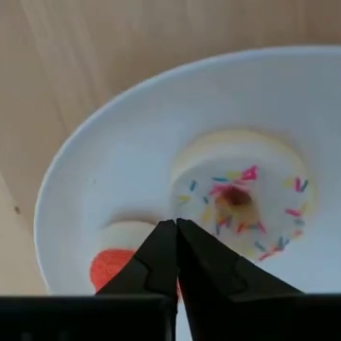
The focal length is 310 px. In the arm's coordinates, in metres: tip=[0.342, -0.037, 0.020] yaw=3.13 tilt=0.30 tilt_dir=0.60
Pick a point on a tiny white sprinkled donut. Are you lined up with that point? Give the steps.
Tiny white sprinkled donut: pixel (245, 193)
Spot straight below the gripper: (179, 197)
Gap right in the image ≈ 0.025 m
Gap up in the image ≈ 0.005 m
Image right, in the arm's axes = (cos(yaw), sin(yaw)) = (cos(3.13), sin(3.13)) = (-1.000, 0.012)
Image up, in the arm's axes = (-sin(yaw), cos(yaw)) = (-0.012, -1.000)
Move = gap right × image right + gap up × image up = 0.025 × (-1.000, 0.012) + 0.005 × (-0.012, -1.000) = (-0.025, -0.005) m
New position = tip + move = (0.342, -0.037) + (-0.025, -0.005) = (0.317, -0.042) m
Length of the move = √((-0.025)² + (-0.005)²) = 0.025 m
Lined up (within 0.02 m)? 0.025 ≥ 0.02, so no
